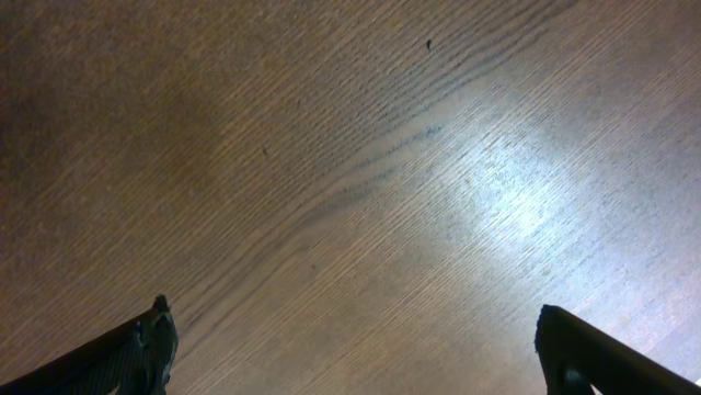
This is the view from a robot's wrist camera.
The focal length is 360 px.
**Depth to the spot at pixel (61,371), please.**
In this image, the depth of the spot at pixel (61,371) is roughly 0.062 m.

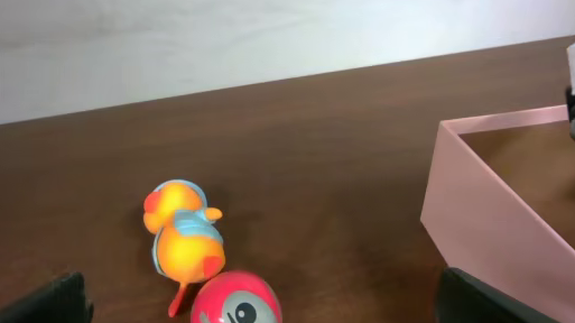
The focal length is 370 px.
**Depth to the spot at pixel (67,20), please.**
In this image, the depth of the spot at pixel (67,20) is roughly 0.516 m.

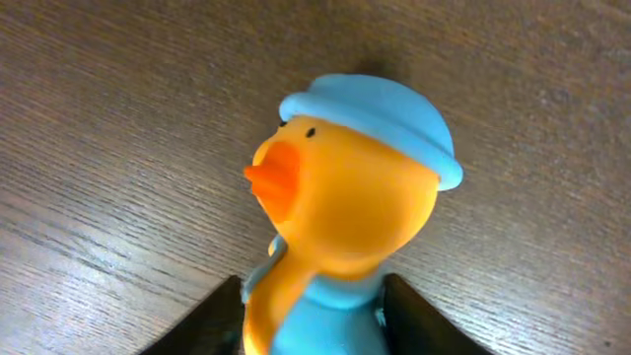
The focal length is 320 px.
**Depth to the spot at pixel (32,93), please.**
In this image, the depth of the spot at pixel (32,93) is roughly 0.134 m.

